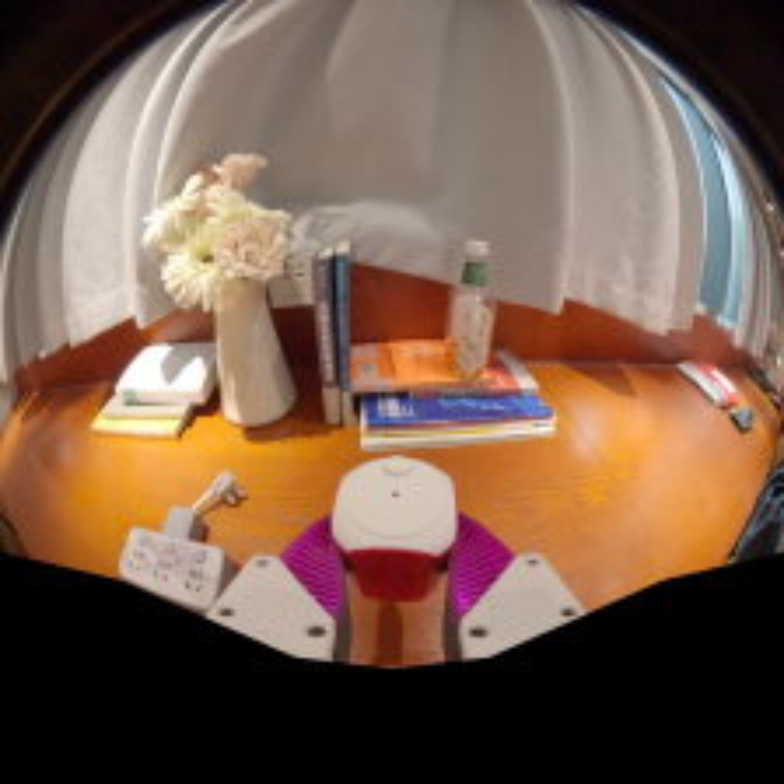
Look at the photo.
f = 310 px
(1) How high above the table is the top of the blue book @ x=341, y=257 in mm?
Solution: 241 millimetres
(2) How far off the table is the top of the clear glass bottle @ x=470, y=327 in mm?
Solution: 239 millimetres
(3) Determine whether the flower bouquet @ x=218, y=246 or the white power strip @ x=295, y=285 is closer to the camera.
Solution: the flower bouquet
